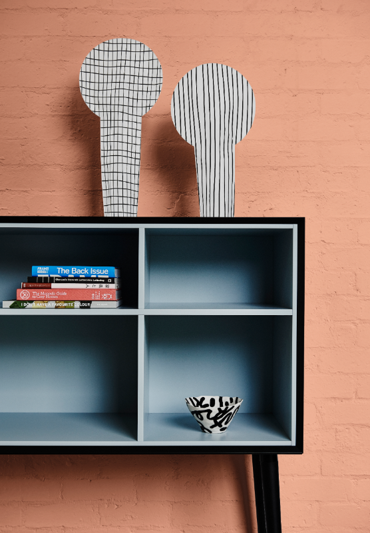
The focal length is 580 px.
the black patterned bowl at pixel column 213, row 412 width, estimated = 13 cm
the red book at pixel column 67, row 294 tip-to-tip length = 26 cm
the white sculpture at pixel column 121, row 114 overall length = 48 cm
